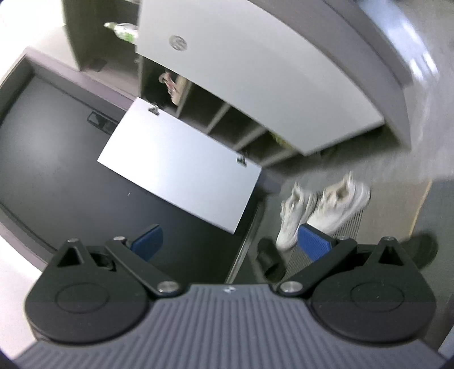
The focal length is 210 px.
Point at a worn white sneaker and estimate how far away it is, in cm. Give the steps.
Pixel: (297, 209)
Endpoints: (276, 246), (306, 190)
Span in the image = √((306 - 276)² + (246 - 190)²) = 64 px
Real span ≈ 26.4 cm
Depth = focal length × real span / span in the image = 210 × 26.4 / 64 = 86.6 cm
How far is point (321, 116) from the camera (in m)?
0.568
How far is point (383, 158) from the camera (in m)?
0.619
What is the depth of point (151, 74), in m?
0.831
